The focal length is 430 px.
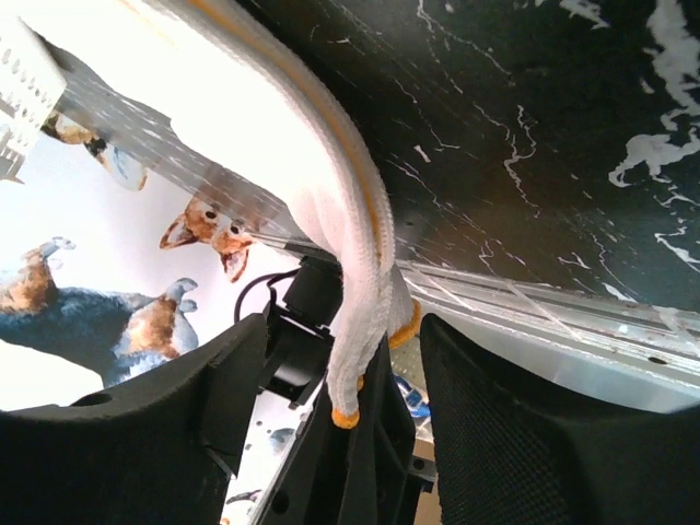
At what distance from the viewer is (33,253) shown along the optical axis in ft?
2.076

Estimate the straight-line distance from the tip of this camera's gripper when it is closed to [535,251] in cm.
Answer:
7.4

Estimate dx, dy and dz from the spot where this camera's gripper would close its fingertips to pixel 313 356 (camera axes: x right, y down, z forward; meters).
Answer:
(-0.037, 0.074, 0.302)

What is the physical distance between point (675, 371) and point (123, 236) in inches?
28.16

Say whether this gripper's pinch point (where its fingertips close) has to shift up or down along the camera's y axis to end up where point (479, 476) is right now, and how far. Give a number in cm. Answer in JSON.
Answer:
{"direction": "down", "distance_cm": 2.1}

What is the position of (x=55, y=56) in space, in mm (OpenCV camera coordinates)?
(-185, -132, 265)

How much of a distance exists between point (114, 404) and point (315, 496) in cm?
13.6

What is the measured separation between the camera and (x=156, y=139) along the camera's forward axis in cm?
36.4

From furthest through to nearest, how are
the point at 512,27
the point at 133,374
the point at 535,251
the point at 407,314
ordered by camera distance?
1. the point at 133,374
2. the point at 407,314
3. the point at 535,251
4. the point at 512,27

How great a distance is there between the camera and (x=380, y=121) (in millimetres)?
126

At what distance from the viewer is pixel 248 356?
0.120m

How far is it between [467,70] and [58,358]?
76.5 cm

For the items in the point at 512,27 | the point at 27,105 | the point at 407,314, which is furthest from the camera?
the point at 27,105

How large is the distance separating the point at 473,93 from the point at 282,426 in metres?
0.741

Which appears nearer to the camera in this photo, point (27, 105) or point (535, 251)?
point (535, 251)

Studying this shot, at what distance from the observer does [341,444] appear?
185mm

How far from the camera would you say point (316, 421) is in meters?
0.184

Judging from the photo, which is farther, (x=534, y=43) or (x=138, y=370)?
(x=138, y=370)

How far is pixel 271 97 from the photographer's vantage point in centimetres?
10.8

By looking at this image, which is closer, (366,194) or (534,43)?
(534,43)

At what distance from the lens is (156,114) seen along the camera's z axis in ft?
0.892

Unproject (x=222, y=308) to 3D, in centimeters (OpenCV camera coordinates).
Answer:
(-22.8, 7.4, 76.1)

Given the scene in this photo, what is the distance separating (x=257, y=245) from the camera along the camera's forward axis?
30.65 inches

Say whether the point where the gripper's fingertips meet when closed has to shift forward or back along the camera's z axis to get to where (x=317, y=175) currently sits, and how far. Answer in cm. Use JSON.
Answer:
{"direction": "back", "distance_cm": 2.2}

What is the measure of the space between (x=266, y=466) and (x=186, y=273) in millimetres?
360

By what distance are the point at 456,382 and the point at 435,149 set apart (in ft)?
0.214

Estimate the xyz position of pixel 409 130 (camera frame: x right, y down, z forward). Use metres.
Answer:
(0.017, -0.039, 0.121)
